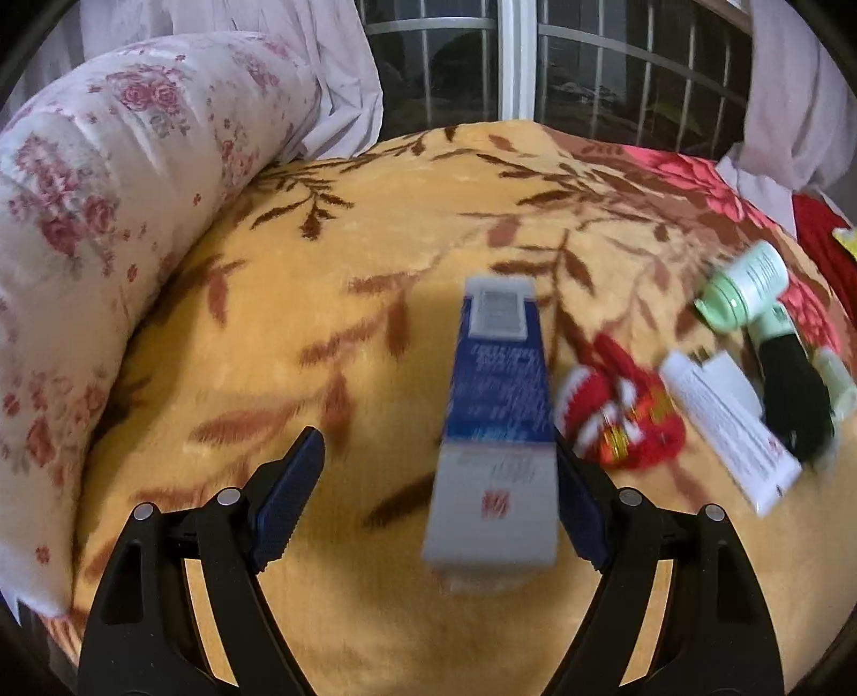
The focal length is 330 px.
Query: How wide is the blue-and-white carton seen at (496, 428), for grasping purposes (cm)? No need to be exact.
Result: 3 centimeters
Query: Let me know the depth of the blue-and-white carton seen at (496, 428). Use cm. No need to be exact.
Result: 9 centimeters
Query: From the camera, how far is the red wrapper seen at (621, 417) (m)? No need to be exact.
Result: 0.11 meters
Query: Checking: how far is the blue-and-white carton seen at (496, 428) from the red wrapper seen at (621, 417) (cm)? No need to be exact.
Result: 6 centimeters
